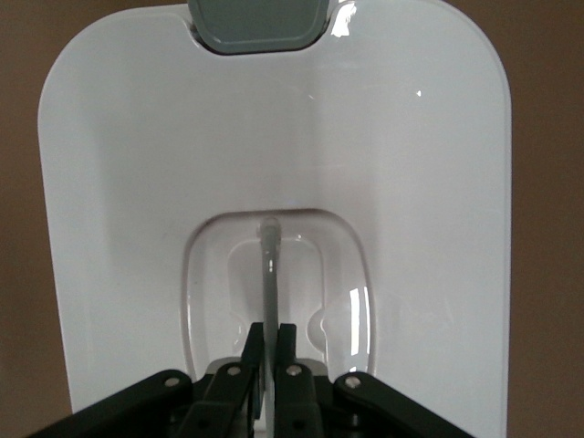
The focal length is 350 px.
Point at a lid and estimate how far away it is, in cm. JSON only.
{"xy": [411, 182], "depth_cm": 16.2}
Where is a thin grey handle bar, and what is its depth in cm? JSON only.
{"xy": [268, 265], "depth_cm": 16.9}
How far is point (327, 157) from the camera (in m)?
0.162
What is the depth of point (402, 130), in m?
0.160
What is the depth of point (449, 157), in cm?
16.3
